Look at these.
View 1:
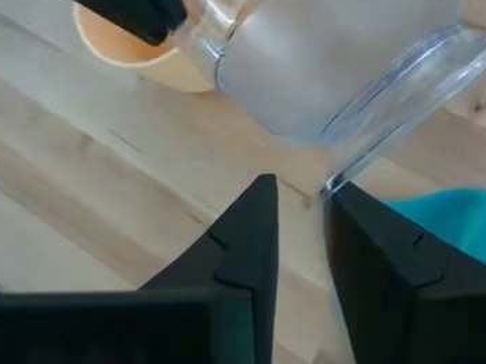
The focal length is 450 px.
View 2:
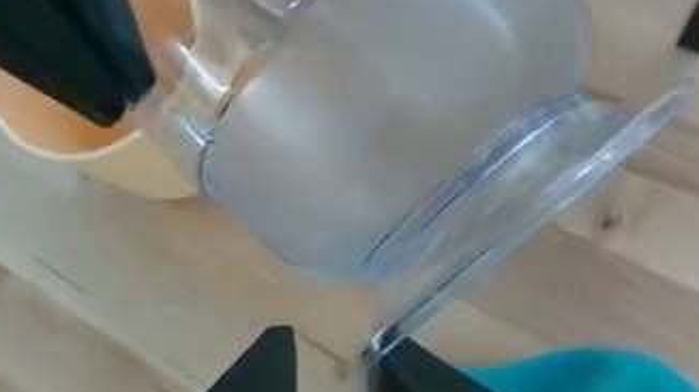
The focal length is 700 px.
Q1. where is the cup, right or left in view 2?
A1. Left.

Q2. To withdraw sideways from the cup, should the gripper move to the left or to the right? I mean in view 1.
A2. Right.

